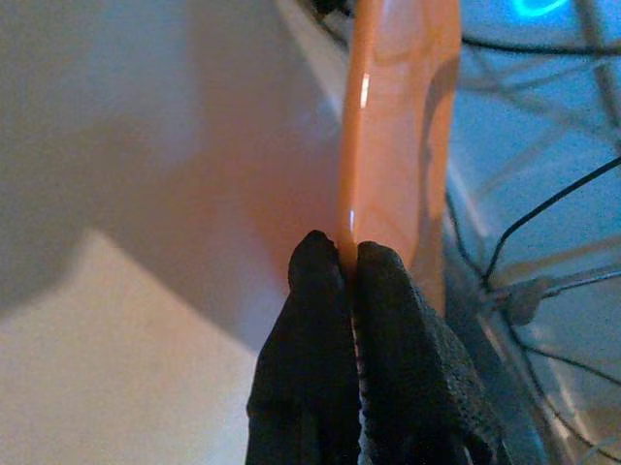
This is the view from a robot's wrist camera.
### Would the spot at x=372, y=451 be more than 3 cm from the camera in this shot?
A) Yes B) No
A)

### whether the spot at x=456, y=207 is farther from the viewer than the spot at x=388, y=336
A) Yes B) No
A)

### Check which of the spot at x=475, y=224 and the spot at x=402, y=379 is farther from the camera.
A) the spot at x=402, y=379 B) the spot at x=475, y=224
B)

### How far back from the lens is the spot at x=276, y=329?
A) 7.1 cm B) 12.8 cm C) 2.1 cm D) 3.9 cm
A)

### Find the distance between the spot at x=480, y=182 and the camera.
A) 47.7 cm B) 92.5 cm C) 179.2 cm D) 24.6 cm
A)

### Next, the distance between the spot at x=388, y=336 and the spot at x=480, y=182.
A) 92.1 cm B) 46.0 cm
B)

### The spot at x=402, y=379 is how far from the spot at x=475, y=224?
A) 5.6 cm B) 23.7 cm C) 48.5 cm D) 11.6 cm
C)

### how far the spot at x=372, y=451 from the spot at x=276, y=329
A) 2.5 cm B) 5.2 cm C) 0.6 cm D) 1.2 cm
A)

